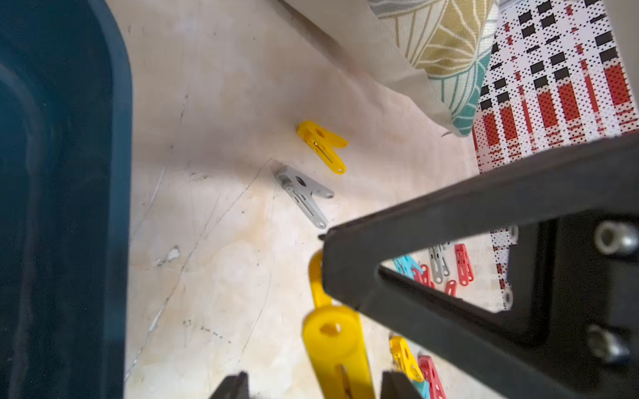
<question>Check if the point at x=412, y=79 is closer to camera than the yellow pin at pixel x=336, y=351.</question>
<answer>No.</answer>
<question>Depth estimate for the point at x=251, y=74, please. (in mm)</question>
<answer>232 mm.</answer>
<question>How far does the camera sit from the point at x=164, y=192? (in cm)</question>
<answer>17 cm.</answer>
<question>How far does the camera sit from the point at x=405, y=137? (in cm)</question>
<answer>41 cm.</answer>
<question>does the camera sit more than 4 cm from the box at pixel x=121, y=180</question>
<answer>Yes.</answer>
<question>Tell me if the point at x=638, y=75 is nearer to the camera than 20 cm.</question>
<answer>Yes.</answer>
